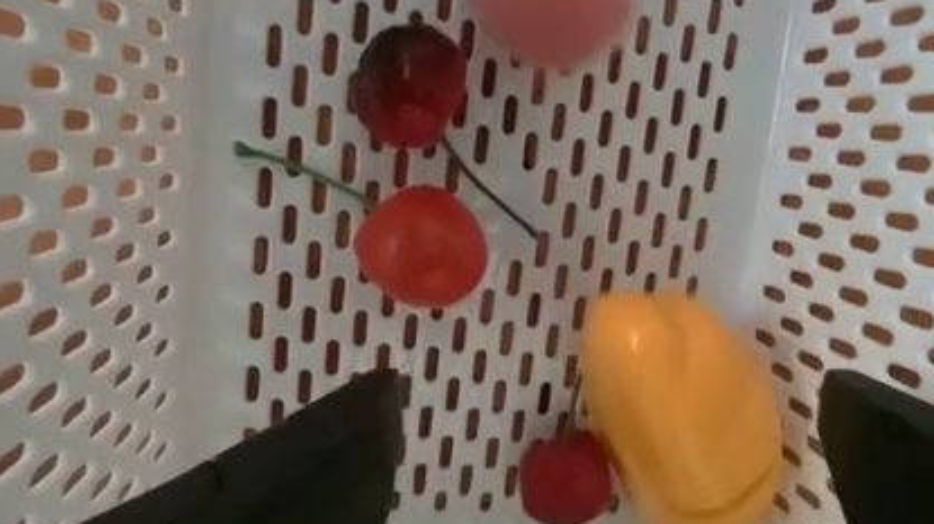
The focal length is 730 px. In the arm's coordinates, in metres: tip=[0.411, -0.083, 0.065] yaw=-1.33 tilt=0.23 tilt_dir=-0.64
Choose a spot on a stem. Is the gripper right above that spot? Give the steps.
Stem: at (498, 201)
Where the gripper would land: (554, 306)
Gap right in the picture ≈ -0.013 m
Gap up in the picture ≈ 0.026 m
Picture right, in the arm's axes = (cos(yaw), sin(yaw)) = (cos(-1.33), sin(-1.33)) = (0.238, -0.971)
Picture up, in the arm's axes = (-sin(yaw), cos(yaw)) = (0.971, 0.238)
Move = gap right × picture right + gap up × picture up = -0.013 × (0.238, -0.971) + 0.026 × (0.971, 0.238) = (0.022, 0.019) m
Goal = tip + move = (0.411, -0.083) + (0.022, 0.019) = (0.433, -0.064) m
Distance to move = √(0.022² + 0.019²) = 0.029 m
Lined up (within 0.02 m)? 0.029 ≥ 0.02, so no
